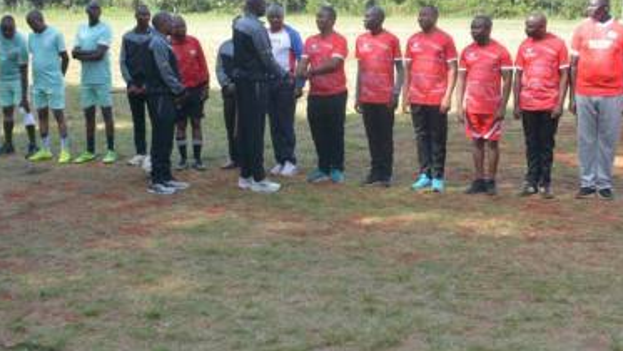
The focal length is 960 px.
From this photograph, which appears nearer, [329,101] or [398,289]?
[398,289]

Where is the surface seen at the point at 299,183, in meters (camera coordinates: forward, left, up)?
(9.92, 0.11, -0.08)

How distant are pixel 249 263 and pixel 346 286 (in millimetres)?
914

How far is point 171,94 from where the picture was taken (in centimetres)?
911

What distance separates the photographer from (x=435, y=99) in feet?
29.9

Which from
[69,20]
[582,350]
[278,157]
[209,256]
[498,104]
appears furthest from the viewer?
[69,20]

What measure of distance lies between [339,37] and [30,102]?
4.25 meters

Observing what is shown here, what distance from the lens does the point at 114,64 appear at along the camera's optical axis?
22796 mm

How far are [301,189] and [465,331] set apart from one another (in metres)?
4.34

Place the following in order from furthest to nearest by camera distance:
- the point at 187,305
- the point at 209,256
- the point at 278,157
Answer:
the point at 278,157 → the point at 209,256 → the point at 187,305

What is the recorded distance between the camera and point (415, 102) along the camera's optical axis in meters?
9.24

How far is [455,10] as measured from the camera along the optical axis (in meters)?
55.6

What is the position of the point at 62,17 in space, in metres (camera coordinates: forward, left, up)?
(50.40, 12.53, 8.02)

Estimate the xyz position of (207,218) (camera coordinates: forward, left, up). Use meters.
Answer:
(8.38, 0.87, -0.36)

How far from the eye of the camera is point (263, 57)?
29.9ft

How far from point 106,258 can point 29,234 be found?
1.07 m

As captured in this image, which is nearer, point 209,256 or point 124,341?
point 124,341

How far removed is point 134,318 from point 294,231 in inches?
89.4

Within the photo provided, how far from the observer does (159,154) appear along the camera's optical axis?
9320mm

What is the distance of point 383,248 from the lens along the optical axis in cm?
727

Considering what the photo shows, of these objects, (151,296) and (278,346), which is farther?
(151,296)

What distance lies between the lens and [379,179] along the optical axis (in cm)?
976

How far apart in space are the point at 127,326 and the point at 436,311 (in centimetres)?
180
